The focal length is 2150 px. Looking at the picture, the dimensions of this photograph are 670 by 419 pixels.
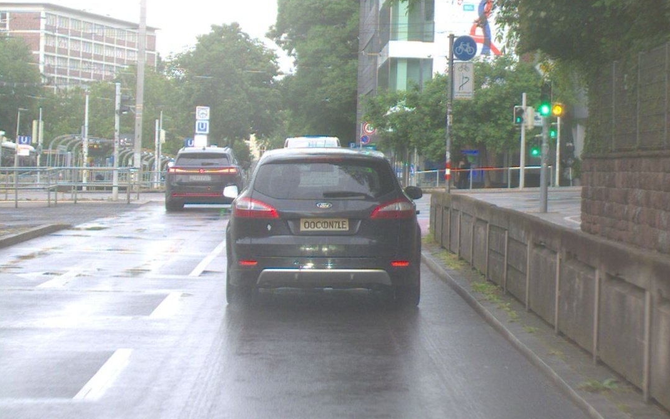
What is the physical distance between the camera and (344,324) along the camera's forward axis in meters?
18.8

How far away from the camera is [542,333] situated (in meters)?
17.2

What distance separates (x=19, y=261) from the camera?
28.4 meters

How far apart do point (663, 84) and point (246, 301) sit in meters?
10.6

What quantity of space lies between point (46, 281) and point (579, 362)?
34.8 feet

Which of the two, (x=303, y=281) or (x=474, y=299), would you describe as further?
(x=474, y=299)

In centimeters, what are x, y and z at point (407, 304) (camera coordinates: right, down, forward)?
(64, 83, 1893)

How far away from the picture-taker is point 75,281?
24.2 metres

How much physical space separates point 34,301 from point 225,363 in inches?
235

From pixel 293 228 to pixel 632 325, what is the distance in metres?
6.05

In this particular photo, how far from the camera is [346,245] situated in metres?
18.7

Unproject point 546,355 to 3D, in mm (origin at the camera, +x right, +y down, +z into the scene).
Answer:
(1514, 1036, 15369)

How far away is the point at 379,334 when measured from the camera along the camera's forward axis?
18737 millimetres

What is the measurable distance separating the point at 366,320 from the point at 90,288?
16.9 feet

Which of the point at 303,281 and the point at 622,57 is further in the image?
the point at 622,57

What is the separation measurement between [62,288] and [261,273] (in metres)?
4.81

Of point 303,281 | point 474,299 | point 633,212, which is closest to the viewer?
point 303,281

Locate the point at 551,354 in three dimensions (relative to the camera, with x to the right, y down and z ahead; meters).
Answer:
(1.56, 1.04, 15.52)

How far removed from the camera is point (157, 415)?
1243 cm

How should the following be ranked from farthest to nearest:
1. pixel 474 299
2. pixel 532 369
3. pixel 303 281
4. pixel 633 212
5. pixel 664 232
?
pixel 633 212, pixel 664 232, pixel 474 299, pixel 303 281, pixel 532 369

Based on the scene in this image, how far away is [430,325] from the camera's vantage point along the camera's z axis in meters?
18.8

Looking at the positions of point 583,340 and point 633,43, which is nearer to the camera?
point 583,340

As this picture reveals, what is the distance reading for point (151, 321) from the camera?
19.0 metres
